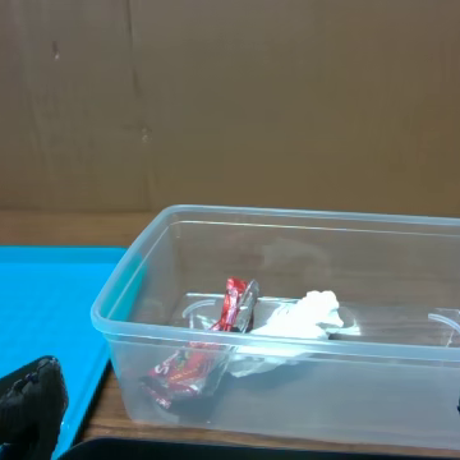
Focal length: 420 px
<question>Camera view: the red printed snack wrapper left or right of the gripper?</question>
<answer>left</answer>
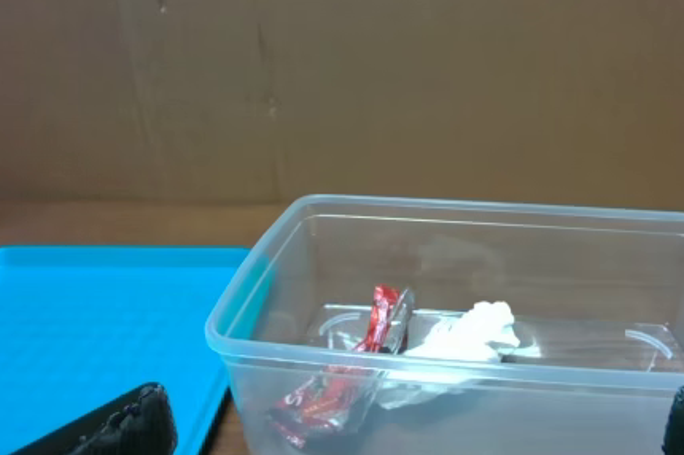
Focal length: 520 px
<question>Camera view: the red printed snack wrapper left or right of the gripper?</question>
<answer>left</answer>
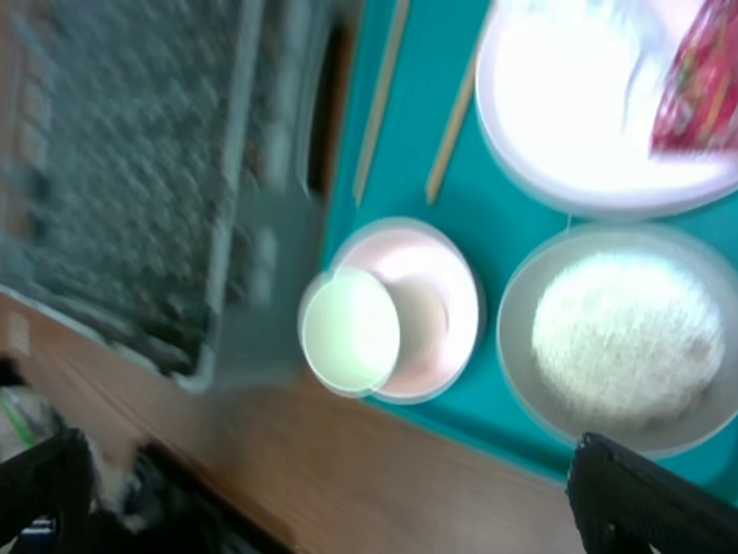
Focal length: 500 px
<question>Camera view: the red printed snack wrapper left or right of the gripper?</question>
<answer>right</answer>
